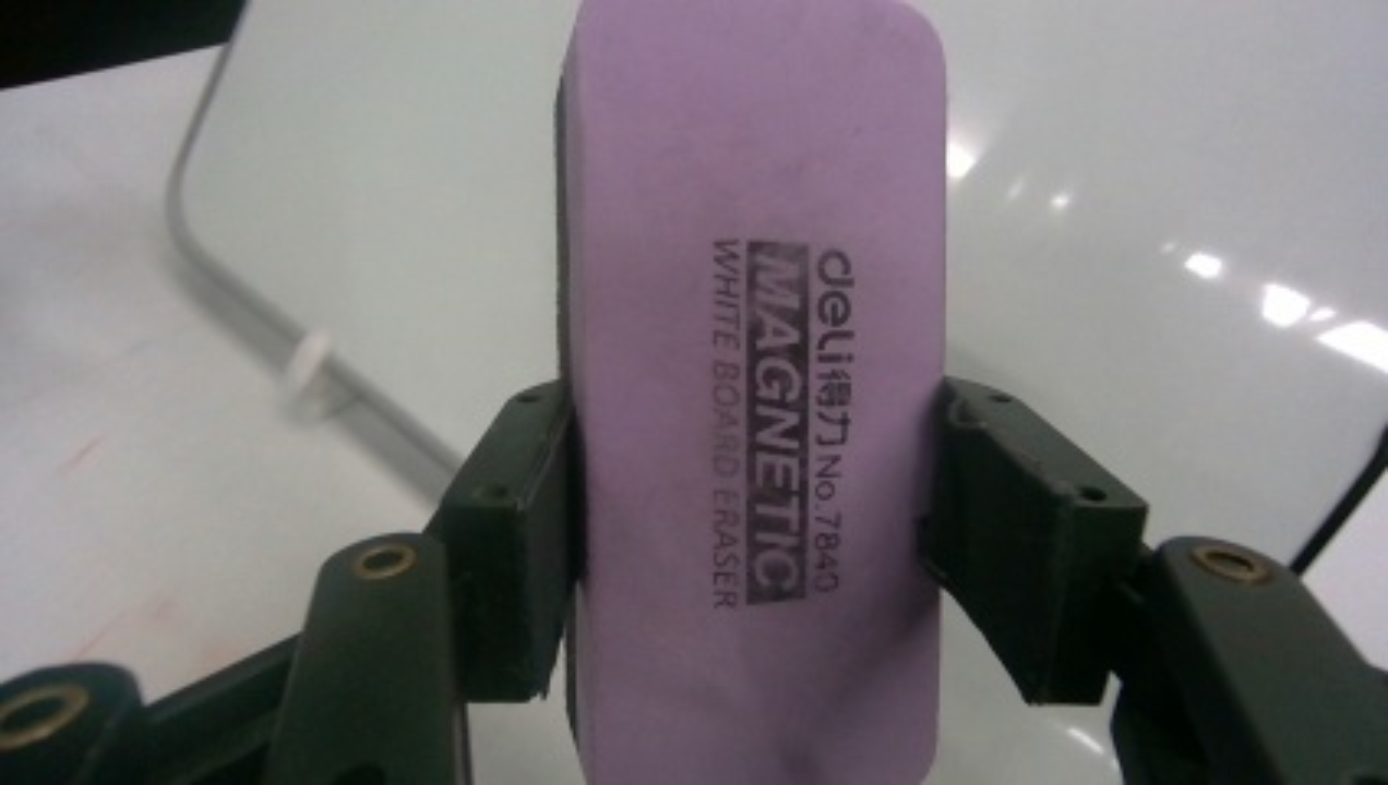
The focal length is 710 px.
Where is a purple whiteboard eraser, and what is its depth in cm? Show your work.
Location: (754, 106)
Edges: (577, 392), (934, 392)
Size in pixels = 934 - 577 = 357 px
Physical size ~ 4.7 cm
Distance = focal length * physical size / size in pixels = 710 * 4.7 / 357 = 9.3 cm
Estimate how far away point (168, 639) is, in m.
0.216
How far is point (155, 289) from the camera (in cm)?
31.5
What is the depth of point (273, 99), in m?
0.282
